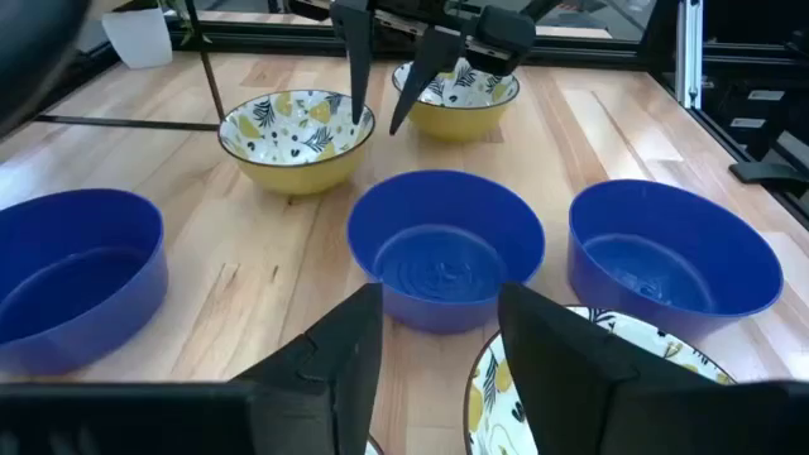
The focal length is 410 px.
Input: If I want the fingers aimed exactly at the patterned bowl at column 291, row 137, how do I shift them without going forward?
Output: Left: 4.5 inches and up: 0.4 inches
